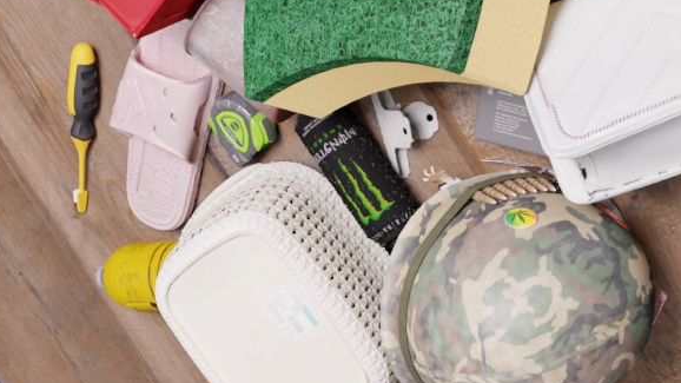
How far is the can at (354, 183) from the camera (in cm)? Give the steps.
Opposite edges: (299, 115), (392, 246)
Real span ≈ 14.1 cm
Span in pixels = √((392 − 299)² + (246 − 115)²) = 161 px
Focal length ≈ 1080 px
Depth = focal length × real span / span in pixels = 1080 × 14.1 / 161 = 94.6 cm
